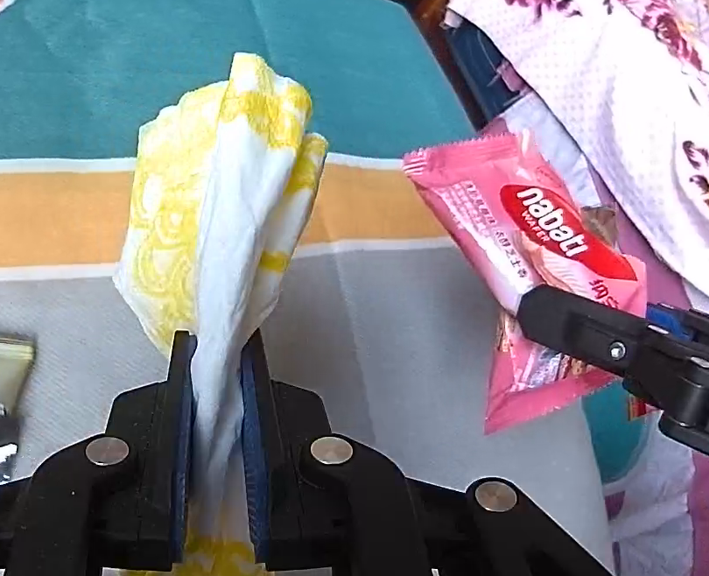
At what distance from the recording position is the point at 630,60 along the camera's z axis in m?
0.527

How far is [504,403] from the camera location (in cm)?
18.1

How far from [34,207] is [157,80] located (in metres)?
0.098

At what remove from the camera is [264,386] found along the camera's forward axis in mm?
97

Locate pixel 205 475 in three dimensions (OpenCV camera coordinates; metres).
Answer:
(-0.027, 0.037, 0.096)

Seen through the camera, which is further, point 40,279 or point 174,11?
point 174,11

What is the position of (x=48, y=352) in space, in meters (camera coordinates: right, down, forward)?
(-0.112, 0.027, 0.177)

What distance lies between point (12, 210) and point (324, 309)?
0.472 ft

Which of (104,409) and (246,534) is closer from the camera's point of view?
(246,534)

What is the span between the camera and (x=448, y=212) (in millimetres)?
193

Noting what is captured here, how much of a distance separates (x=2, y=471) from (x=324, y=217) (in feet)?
0.605

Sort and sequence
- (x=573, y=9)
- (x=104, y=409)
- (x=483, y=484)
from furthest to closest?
(x=573, y=9) > (x=104, y=409) > (x=483, y=484)

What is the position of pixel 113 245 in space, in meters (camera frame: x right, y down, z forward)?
(-0.099, -0.017, 0.206)

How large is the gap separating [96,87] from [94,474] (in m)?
0.220

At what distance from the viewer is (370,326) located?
25.6cm

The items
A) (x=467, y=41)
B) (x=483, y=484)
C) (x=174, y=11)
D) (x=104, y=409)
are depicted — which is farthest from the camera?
(x=467, y=41)

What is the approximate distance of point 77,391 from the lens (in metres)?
0.178

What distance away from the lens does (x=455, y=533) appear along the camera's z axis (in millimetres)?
76

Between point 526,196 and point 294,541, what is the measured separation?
16.7cm

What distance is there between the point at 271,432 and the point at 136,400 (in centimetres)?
2.8

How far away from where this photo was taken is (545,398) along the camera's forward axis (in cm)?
18.3

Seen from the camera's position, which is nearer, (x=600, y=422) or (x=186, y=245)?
(x=186, y=245)

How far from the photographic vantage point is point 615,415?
499 millimetres
